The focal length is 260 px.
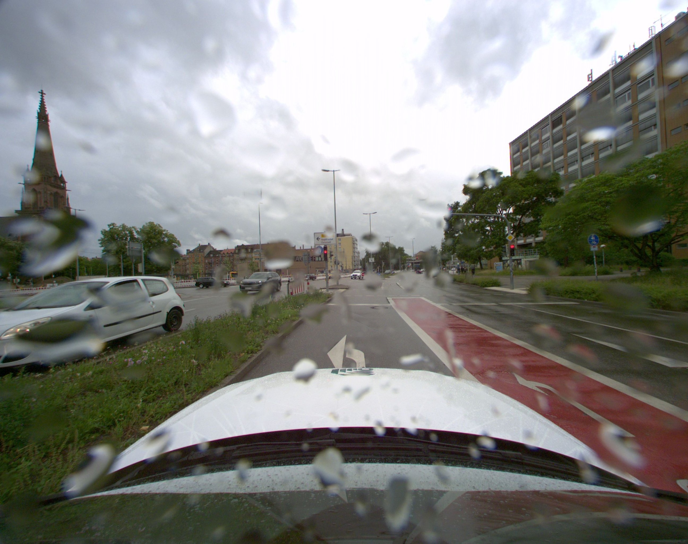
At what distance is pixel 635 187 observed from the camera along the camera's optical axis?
15.5 metres

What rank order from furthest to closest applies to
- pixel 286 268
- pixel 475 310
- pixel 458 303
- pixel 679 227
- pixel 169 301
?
pixel 286 268
pixel 679 227
pixel 458 303
pixel 475 310
pixel 169 301

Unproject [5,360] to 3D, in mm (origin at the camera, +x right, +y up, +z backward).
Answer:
(-5828, -1498, -4371)

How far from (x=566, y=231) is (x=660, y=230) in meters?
5.01

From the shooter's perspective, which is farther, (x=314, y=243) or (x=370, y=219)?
(x=370, y=219)

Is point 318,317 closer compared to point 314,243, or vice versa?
point 318,317

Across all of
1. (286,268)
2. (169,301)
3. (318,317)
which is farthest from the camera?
(286,268)

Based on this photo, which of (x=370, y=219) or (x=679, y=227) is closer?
(x=679, y=227)

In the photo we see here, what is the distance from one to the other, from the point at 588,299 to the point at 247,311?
13.7 meters

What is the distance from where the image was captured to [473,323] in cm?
730

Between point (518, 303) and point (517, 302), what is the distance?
28 cm

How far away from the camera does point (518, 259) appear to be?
125 ft

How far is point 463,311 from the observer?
9.38 metres

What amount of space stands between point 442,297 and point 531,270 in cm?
2810

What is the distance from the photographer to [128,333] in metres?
5.35

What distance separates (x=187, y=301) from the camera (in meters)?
7.25

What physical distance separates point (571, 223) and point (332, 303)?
1743 cm

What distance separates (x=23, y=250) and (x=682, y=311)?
12480cm

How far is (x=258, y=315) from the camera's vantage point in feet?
24.7

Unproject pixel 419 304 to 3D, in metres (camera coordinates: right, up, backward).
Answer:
(3.16, -1.50, -11.47)

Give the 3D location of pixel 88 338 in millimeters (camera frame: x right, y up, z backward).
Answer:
(-4764, -1229, -4712)

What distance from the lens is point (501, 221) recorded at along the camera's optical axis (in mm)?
45588

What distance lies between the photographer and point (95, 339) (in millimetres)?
4764
